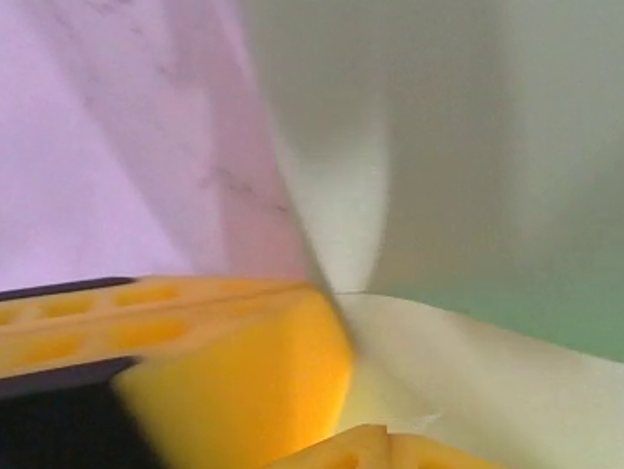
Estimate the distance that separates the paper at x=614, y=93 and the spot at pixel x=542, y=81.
9 millimetres
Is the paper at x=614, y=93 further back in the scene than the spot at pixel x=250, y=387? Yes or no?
no
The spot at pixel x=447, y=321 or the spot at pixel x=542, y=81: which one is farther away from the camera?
the spot at pixel x=447, y=321
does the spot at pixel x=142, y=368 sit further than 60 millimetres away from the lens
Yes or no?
yes
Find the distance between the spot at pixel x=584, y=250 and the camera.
79 millimetres
